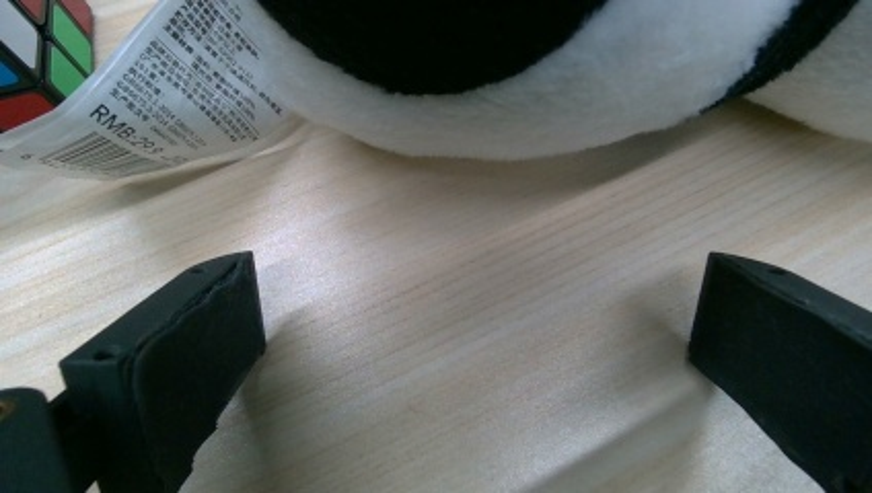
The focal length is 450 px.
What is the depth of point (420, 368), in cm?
9.6
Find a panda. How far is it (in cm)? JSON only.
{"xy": [488, 79], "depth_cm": 6.0}
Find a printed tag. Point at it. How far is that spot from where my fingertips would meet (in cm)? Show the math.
Where the fingertips would meet: pixel (473, 276), depth ≈ 11.4 cm
Printed tag: pixel (177, 105), depth ≈ 9.4 cm
Forward = object depth - fingertip depth = 9.4 - 11.4 = -2.0 cm
Right of the fingertips ≈ -6.4 cm
Down from the fingertips ≈ -3.7 cm
Distance = √(forward² + right² + down²) = √((-2.0)² + (-6.4)² + (-3.7)²) = 7.7 cm
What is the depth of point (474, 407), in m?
0.09
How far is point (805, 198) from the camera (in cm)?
11.3
